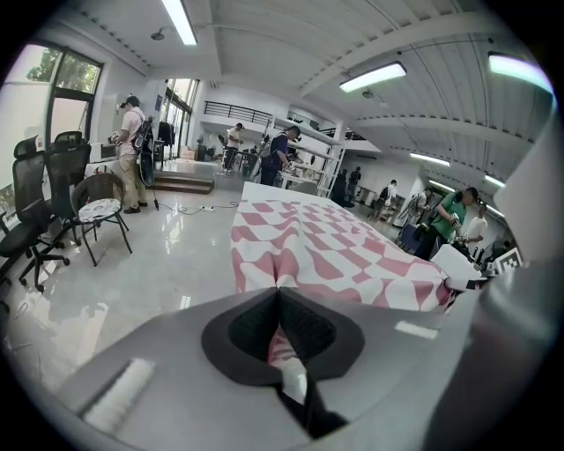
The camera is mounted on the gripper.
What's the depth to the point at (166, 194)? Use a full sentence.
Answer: The z-distance from the camera to the point at (166, 194) is 7.0 feet.
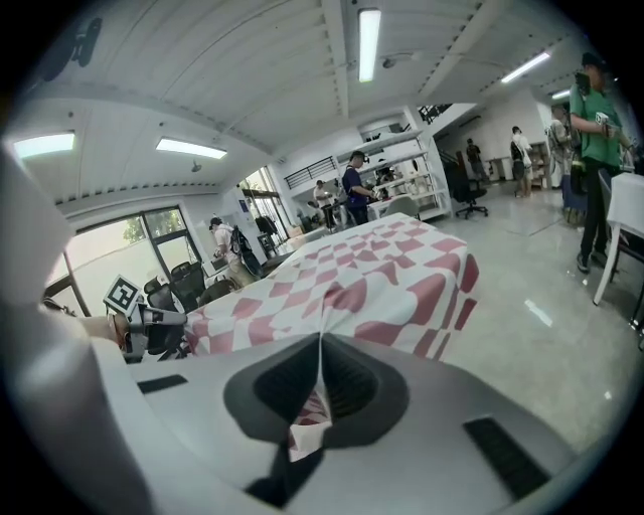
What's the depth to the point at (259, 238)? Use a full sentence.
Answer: The z-distance from the camera to the point at (259, 238) is 15.7 feet.
